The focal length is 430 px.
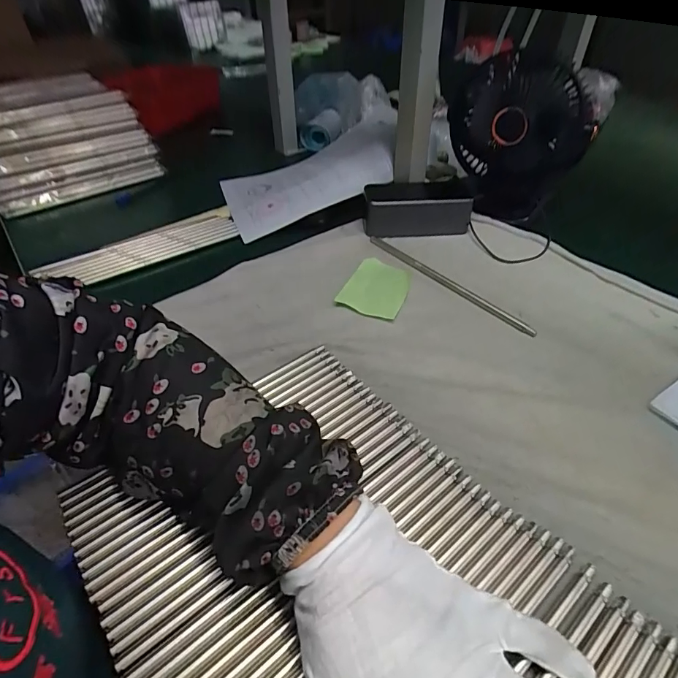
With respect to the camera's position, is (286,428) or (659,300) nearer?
(286,428)

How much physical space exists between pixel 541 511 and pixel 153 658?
245 millimetres

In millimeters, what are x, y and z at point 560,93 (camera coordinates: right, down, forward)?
(250, -278, 489)

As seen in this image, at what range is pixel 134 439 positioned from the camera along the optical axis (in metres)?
0.24

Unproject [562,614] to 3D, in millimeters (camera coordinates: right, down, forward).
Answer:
(124, 153, 240)

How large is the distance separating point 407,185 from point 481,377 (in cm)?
29.8

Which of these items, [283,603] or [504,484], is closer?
[283,603]

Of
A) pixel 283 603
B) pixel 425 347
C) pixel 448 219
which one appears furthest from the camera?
pixel 448 219

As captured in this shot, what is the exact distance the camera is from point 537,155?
0.54m

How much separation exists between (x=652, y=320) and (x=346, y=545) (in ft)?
1.31

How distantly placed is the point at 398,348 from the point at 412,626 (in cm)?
23.5

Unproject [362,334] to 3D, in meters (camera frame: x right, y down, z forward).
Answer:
(0.023, -0.004, 0.414)

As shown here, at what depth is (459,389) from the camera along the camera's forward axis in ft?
1.20

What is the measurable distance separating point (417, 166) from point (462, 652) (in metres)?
0.52

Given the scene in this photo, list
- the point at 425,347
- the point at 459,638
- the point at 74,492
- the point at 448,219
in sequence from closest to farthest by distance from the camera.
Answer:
the point at 459,638 < the point at 74,492 < the point at 425,347 < the point at 448,219

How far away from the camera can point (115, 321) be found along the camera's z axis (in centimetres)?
24.5

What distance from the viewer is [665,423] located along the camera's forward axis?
0.34 meters

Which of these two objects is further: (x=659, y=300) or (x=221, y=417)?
(x=659, y=300)

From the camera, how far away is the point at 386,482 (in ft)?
0.98

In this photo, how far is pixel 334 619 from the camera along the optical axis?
200mm

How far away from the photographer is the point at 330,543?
0.21 meters

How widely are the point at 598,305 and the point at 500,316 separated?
0.376ft

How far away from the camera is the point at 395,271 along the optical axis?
1.616 ft
